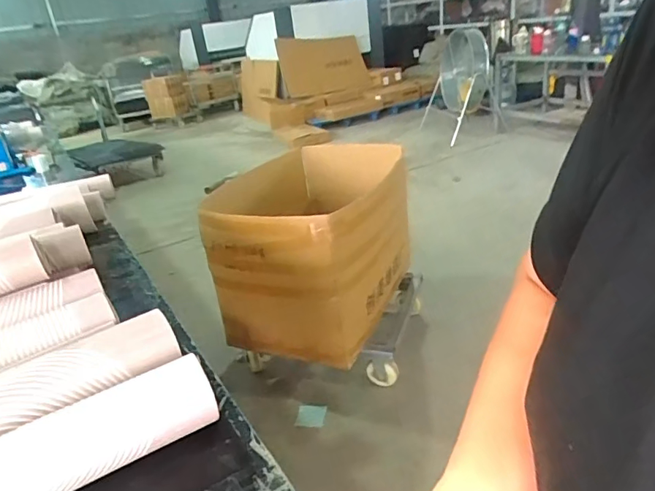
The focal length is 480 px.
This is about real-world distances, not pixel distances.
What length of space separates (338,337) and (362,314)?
0.132m

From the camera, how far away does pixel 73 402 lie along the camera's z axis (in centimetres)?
59.0

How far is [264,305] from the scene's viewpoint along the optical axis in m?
1.716

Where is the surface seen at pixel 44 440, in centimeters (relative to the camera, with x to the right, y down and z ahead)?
(-31.4, 21.7, 53.4)

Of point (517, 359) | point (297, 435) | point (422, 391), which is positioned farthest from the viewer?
point (422, 391)

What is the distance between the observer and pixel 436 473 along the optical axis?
5.191 ft

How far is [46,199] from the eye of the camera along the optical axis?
4.415 ft

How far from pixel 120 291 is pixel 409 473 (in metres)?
1.122

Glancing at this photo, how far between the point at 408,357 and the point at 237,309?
32.65 inches

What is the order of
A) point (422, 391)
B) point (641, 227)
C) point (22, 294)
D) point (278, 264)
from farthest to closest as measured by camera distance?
1. point (422, 391)
2. point (278, 264)
3. point (22, 294)
4. point (641, 227)

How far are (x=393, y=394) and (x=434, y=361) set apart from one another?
281mm

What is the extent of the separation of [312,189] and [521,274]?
2.275 m

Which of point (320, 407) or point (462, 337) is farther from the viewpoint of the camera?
point (462, 337)

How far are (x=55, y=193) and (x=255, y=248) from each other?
626 millimetres

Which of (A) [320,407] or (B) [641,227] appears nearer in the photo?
(B) [641,227]

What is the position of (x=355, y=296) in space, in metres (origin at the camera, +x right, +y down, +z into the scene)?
(0.102, 0.183, 1.732)

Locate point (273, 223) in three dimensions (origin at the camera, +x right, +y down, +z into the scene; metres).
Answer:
(-0.175, -0.069, 1.545)

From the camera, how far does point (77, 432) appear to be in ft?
1.787

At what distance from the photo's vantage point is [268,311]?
1722 mm

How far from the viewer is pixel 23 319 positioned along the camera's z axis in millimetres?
738

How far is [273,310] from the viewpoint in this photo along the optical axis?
1702mm

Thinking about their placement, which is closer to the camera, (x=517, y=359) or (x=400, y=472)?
(x=517, y=359)

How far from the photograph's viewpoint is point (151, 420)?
0.556 meters
